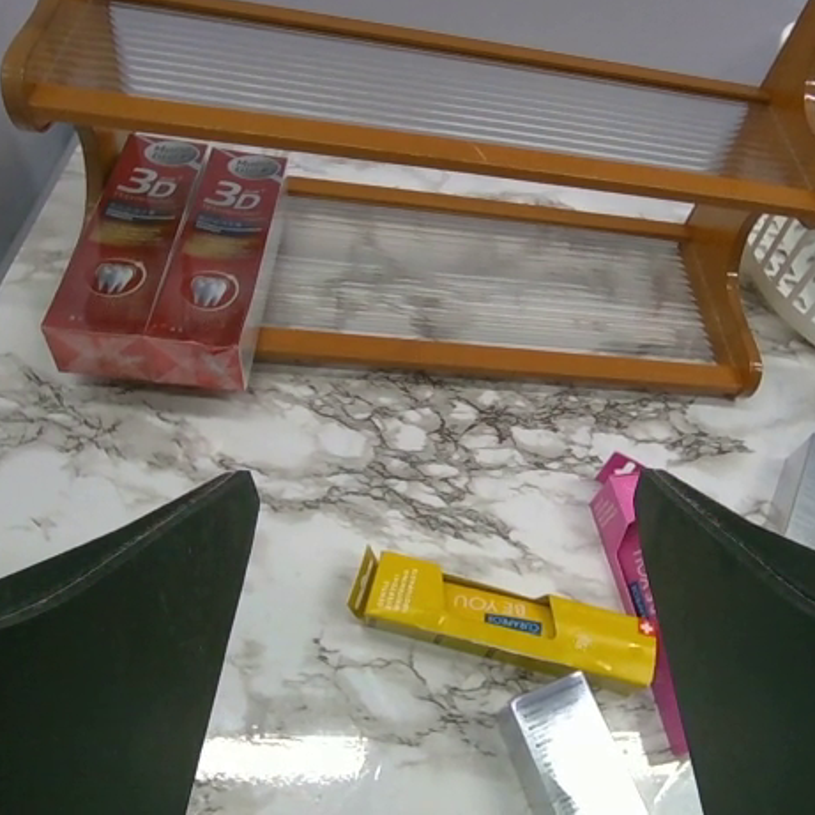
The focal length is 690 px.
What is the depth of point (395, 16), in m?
0.61
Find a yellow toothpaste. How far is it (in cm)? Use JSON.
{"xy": [403, 594], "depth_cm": 36.8}
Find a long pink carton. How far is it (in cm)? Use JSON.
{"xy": [612, 506], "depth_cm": 43.3}
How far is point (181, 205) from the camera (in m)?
0.47
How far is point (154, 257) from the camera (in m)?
0.43
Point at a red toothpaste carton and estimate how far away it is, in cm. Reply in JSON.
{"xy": [101, 306], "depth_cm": 40.3}
